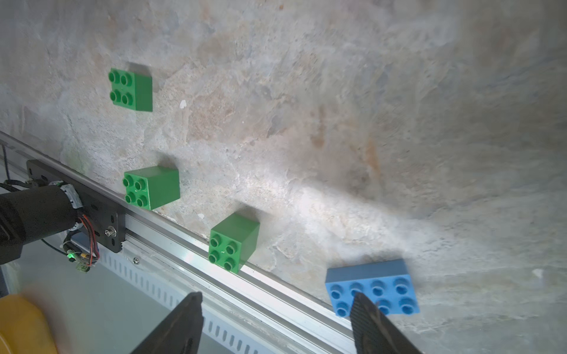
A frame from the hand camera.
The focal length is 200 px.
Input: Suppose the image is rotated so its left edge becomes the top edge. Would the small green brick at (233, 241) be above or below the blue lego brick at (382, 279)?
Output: Above.
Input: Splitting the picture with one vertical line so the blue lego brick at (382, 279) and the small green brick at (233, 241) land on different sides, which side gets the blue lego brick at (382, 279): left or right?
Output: Right.
